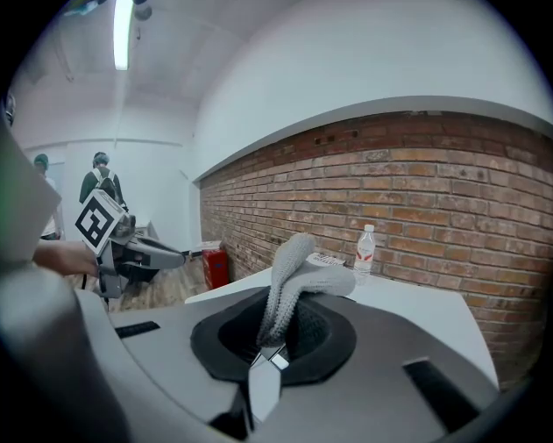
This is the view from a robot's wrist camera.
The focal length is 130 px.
Is it the point at <350, 139> or the point at <248, 164> that's closer to the camera? Tell me briefly. Answer: The point at <350, 139> is closer.
Give me the depth of the point at <238, 274>. Tell me briefly. Answer: Its depth is about 1.345 meters.
I'm checking: the point at <164, 286> further than 0.6 meters from the camera? Answer yes or no. Answer: Yes.
depth from camera for the point at <281, 320>
Tell me briefly. Answer: 0.072 meters, roughly.
the depth at the point at <288, 231>? Tell me briefly. Answer: The point at <288, 231> sits about 0.811 meters away.
